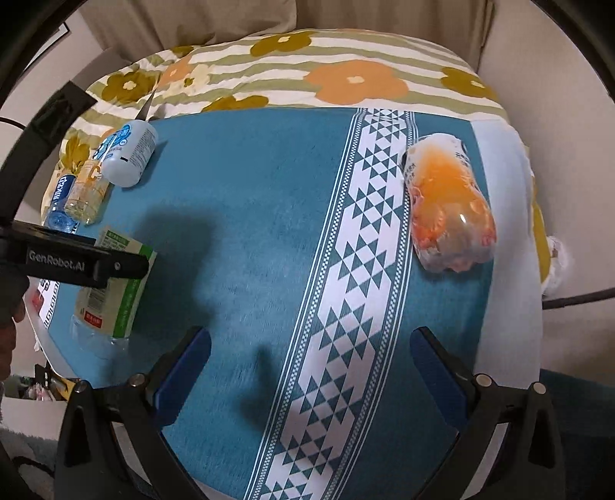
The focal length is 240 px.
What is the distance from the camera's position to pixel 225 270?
0.591 ft

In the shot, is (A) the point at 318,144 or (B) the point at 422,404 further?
(A) the point at 318,144

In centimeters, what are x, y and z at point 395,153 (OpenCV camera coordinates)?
(8.2, -10.2, 19.5)

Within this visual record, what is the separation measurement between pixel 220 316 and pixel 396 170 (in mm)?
191

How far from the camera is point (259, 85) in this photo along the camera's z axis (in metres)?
0.55

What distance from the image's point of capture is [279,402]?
14.4 centimetres

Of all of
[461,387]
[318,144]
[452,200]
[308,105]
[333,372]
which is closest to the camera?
[461,387]

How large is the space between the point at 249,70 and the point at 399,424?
94.7cm

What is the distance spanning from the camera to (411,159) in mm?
143

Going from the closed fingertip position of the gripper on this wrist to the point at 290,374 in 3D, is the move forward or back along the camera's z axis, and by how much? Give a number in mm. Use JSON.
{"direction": "forward", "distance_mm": 20}

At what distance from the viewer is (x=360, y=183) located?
0.19 metres

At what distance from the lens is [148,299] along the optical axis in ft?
0.59

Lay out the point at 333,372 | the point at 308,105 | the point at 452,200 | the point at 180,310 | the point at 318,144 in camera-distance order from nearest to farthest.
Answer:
the point at 452,200, the point at 333,372, the point at 180,310, the point at 318,144, the point at 308,105

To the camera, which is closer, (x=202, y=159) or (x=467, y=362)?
(x=467, y=362)

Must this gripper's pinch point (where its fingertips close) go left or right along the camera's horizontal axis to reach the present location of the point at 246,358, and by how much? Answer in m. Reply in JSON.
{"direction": "left", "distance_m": 0.046}

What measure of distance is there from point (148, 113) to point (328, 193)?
931mm

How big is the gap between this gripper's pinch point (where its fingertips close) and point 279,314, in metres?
0.04

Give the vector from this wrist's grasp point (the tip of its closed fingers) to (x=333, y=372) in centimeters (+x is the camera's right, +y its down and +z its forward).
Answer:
(1.5, 3.8, 1.7)

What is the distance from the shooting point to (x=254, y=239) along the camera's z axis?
185 mm

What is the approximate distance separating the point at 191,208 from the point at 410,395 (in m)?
0.24

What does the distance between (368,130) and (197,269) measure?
0.683 ft

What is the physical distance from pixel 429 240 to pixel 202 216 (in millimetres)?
187

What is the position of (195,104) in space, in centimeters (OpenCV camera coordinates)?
(-37.9, -52.4, 59.2)

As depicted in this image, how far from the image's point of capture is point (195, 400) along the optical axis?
149mm

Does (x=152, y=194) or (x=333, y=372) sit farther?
(x=152, y=194)

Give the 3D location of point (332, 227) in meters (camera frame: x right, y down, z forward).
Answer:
(0.018, -0.026, 0.180)

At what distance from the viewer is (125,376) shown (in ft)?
0.52
